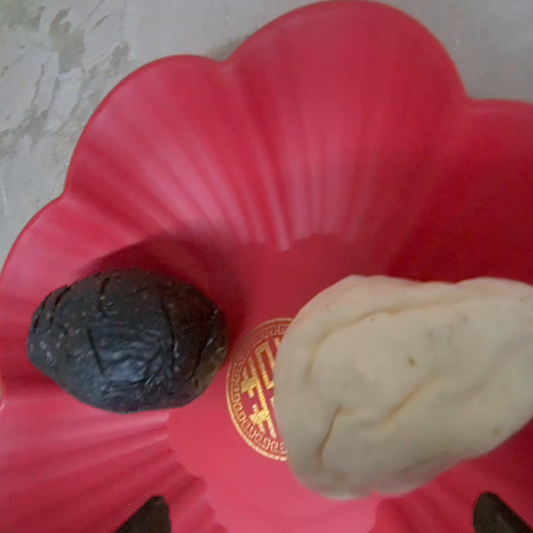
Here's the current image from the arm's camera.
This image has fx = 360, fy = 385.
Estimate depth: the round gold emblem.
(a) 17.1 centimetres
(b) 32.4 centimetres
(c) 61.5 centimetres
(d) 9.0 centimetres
a
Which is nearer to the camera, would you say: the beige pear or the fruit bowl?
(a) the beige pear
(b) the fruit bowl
a
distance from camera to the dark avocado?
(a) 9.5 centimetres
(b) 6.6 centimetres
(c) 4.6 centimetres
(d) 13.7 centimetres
d
